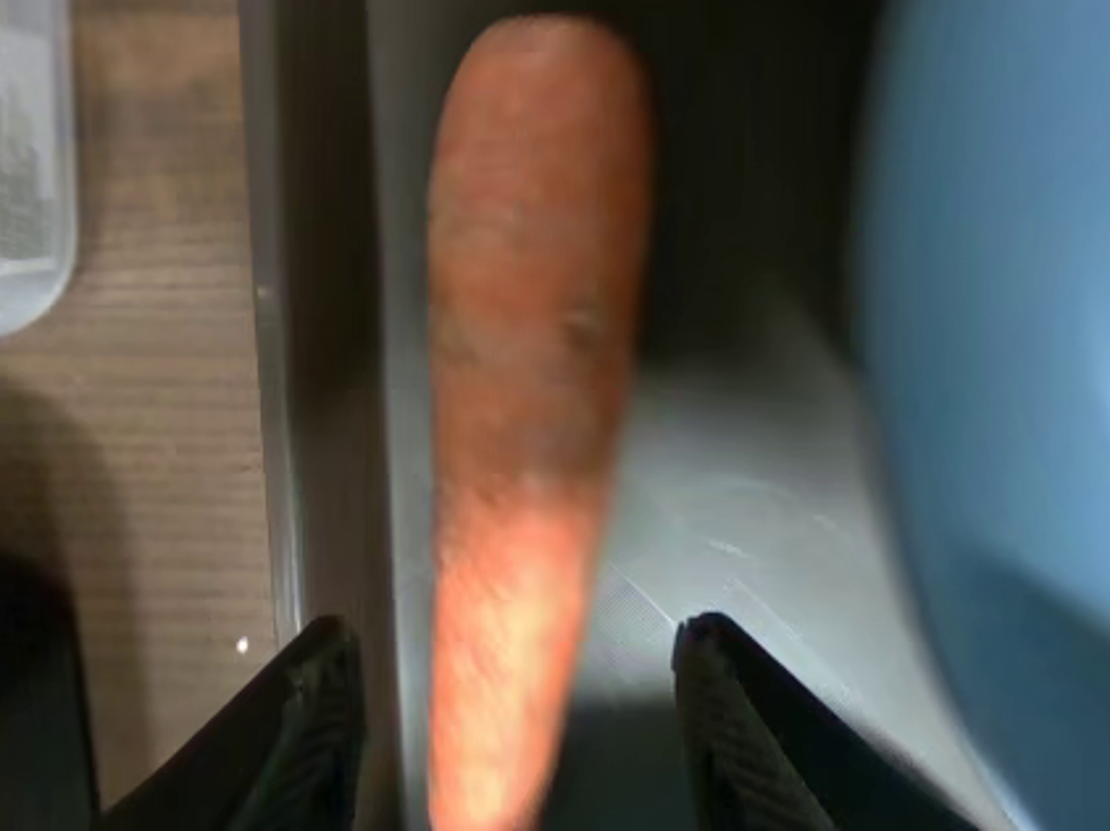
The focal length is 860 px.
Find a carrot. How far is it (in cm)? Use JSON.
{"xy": [545, 135], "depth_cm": 10.3}
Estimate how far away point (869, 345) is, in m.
0.13
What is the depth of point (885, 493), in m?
0.13
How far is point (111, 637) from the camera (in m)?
0.16
